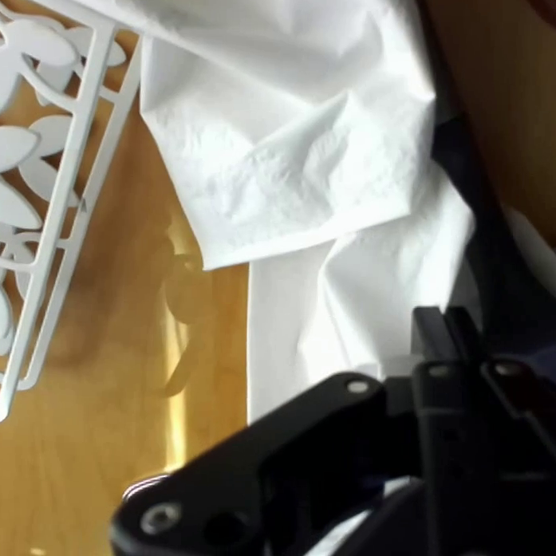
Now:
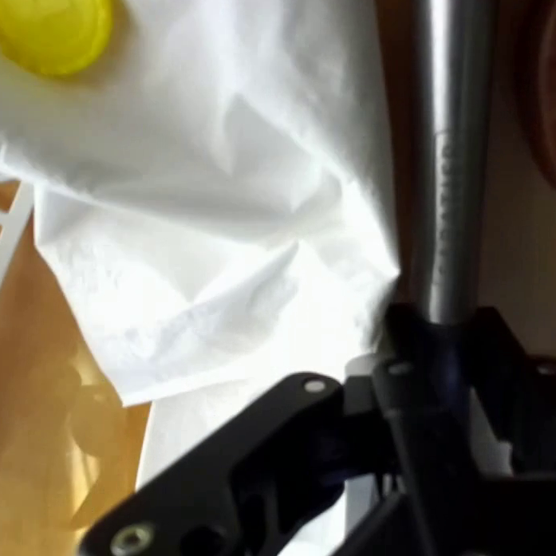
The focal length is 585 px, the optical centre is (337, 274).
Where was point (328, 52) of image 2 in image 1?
out of view
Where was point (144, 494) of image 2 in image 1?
on the gripper
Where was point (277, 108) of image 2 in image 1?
out of view
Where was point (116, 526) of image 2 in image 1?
on the gripper
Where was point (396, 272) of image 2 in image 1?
[438, 96]
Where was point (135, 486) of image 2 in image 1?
[219, 351]
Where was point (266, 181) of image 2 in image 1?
[328, 30]
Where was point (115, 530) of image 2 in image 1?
on the gripper
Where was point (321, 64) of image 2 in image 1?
out of view
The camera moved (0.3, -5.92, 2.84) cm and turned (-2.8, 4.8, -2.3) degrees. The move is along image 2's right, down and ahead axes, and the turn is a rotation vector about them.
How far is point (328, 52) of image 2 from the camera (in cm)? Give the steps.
Same point in image 1: out of view, so can't triangulate
Depth by eye ≈ 12.5 cm
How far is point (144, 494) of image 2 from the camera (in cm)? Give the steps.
Same point in image 1: it moves with the camera, so can't triangulate
Depth by eye ≈ 9.0 cm
